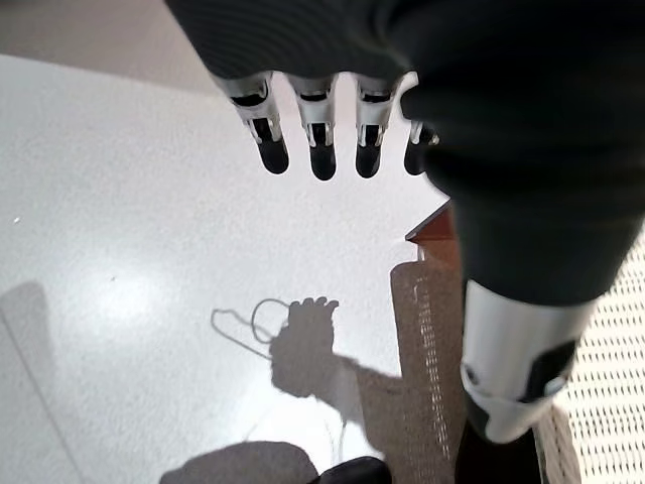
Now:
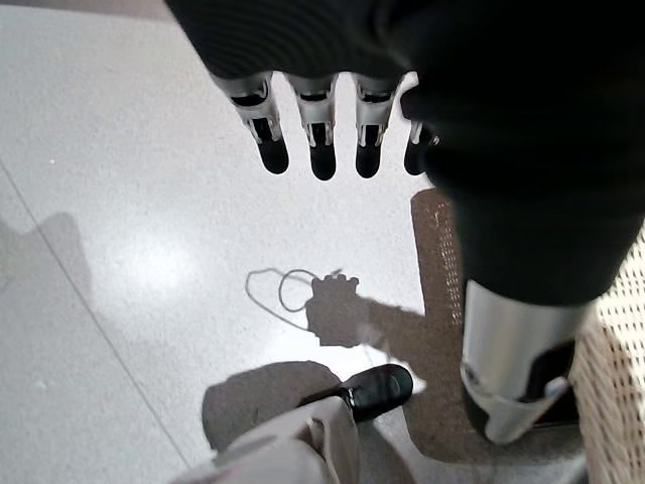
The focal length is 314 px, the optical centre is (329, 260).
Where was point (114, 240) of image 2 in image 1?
[74, 309]
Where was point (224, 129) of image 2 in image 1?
[205, 194]
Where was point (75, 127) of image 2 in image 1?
[46, 184]
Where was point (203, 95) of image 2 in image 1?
[186, 158]
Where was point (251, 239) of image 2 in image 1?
[225, 311]
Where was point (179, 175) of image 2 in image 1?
[154, 240]
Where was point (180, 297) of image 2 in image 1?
[142, 377]
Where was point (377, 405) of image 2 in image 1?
out of view
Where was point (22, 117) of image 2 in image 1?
out of view
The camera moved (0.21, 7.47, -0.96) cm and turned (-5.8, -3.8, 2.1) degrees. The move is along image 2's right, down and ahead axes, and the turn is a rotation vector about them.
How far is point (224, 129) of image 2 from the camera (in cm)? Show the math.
Match in image 1: (205, 194)
Lens distortion: small
With the camera's turn undone = (205, 194) rotated by (5.8, 3.8, -2.1) degrees = (223, 166)
Shift in y = 166 - 129 = 37 px
Pixels from centre = 166 - 260 = -94 px
Depth = (focal length * move down - pixels from centre * move ahead) / shift = (314 * 7.47 - (-94) * (-0.96)) / 37 = (2345.58 - 90.24) / 37 = 2255.34 / 37 = 61.0 cm
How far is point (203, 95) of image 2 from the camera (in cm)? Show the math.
Match in image 1: (186, 158)
Lens distortion: small
With the camera's turn undone = (186, 158) rotated by (5.8, 3.8, -2.1) degrees = (201, 130)
Shift in y = 130 - 95 = 35 px
Pixels from centre = 130 - 260 = -130 px
Depth = (focal length * move down - pixels from centre * move ahead) / shift = (314 * 7.47 - (-130) * (-0.96)) / 35 = (2345.58 - 124.8) / 35 = 2220.78 / 35 = 63.5 cm
